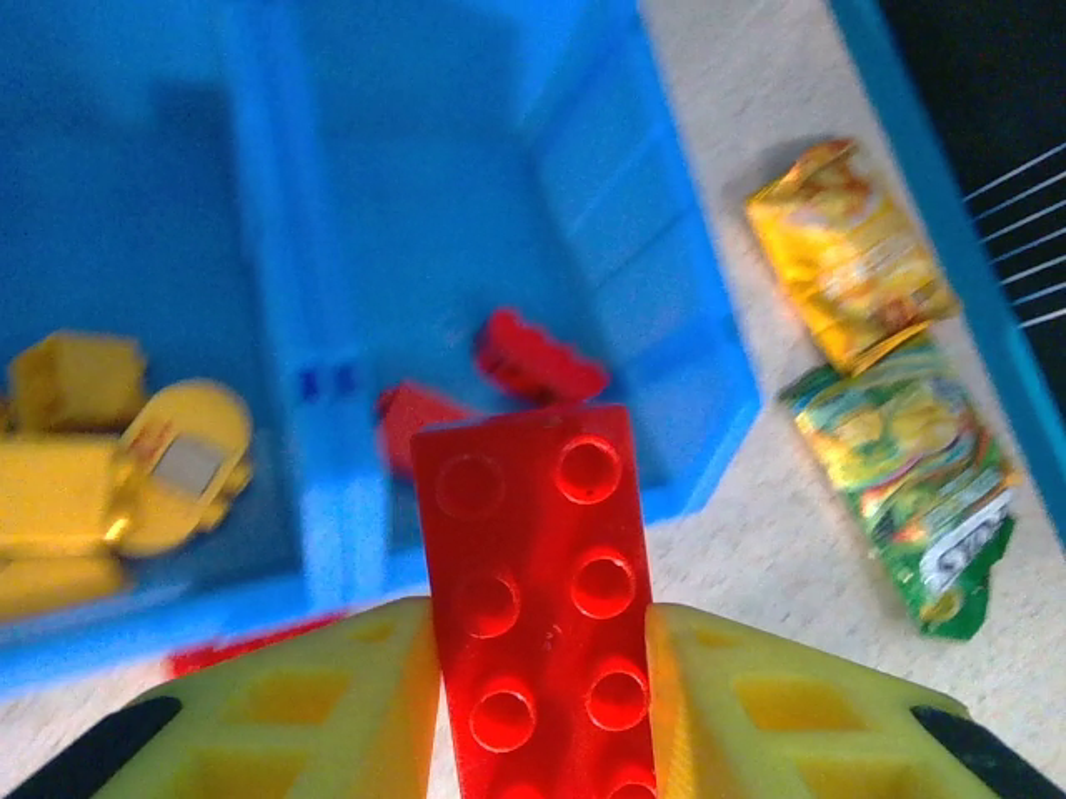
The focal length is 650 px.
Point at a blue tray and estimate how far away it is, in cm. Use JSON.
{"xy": [297, 195], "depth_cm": 19.4}
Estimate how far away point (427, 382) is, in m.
0.307
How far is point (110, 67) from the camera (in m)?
0.253
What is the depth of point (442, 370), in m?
0.311
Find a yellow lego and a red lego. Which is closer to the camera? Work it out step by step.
Yellow lego: at (75, 382), depth ≈ 23.0 cm
Red lego: at (535, 367), depth ≈ 29.8 cm
Comparison: 23.0 < 29.8
Closer to the camera: yellow lego
